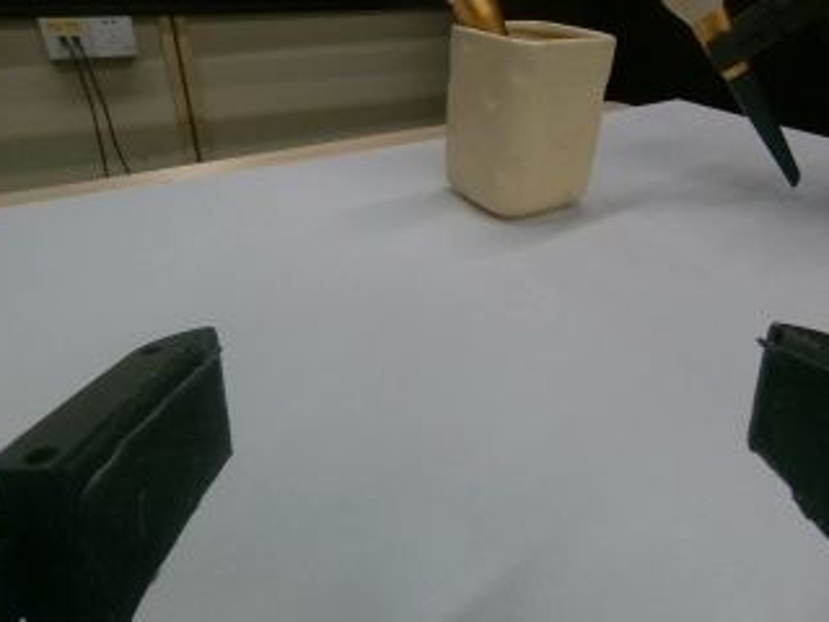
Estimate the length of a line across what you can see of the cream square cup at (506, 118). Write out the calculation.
Physical size ≈ 9.5 cm
Edges: (450, 115), (600, 123)
Apparent size = sqrt((600 - 450)^2 + (123 - 115)^2) = 150 px
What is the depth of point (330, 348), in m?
0.25
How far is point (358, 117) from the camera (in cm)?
167.4
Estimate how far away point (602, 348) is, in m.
0.26
